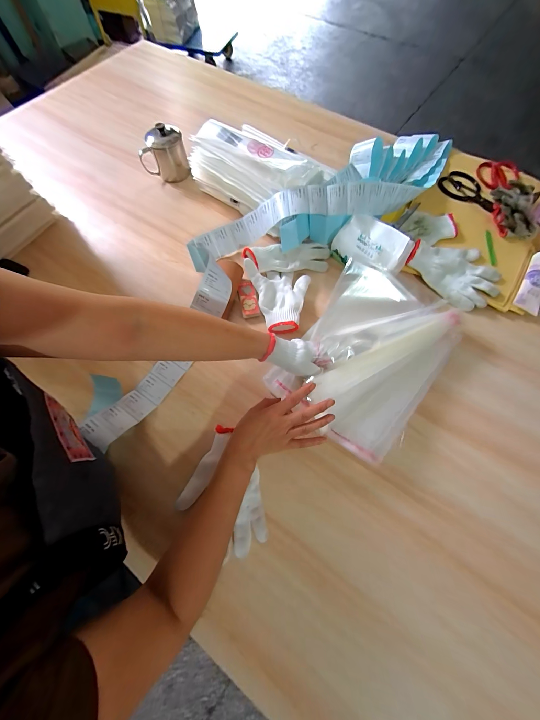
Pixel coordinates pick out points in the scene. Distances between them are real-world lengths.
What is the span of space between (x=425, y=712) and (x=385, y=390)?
0.408 meters

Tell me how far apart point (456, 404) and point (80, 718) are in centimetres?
57.9

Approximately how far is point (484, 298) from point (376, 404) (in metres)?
0.349

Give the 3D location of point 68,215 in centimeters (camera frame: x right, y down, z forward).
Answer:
(-51.4, -36.8, 66.3)

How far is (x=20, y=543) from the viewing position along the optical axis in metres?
0.182

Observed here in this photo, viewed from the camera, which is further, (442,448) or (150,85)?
(150,85)

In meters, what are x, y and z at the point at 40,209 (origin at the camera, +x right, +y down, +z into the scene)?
(-0.563, -0.369, 0.640)

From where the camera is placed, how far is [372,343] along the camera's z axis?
17.78 inches

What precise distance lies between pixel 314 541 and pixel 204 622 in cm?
19.0

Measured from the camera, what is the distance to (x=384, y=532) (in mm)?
409

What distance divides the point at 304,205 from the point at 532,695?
0.818 m

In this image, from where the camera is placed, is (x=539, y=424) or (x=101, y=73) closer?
(x=539, y=424)

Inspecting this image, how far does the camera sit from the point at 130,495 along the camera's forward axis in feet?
1.434

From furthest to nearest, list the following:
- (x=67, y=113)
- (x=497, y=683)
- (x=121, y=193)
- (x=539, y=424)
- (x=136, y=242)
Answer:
1. (x=67, y=113)
2. (x=121, y=193)
3. (x=136, y=242)
4. (x=539, y=424)
5. (x=497, y=683)

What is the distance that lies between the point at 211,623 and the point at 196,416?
298 mm

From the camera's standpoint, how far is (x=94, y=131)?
0.817 m

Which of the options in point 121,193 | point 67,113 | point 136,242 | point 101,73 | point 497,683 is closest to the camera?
point 497,683

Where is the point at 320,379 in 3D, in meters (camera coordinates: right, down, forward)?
(0.086, 0.033, 0.445)

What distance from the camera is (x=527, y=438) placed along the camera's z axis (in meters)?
0.459

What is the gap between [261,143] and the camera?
1.964 ft

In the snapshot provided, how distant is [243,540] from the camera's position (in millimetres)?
400

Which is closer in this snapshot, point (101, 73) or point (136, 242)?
point (136, 242)

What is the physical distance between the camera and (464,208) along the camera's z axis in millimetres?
630
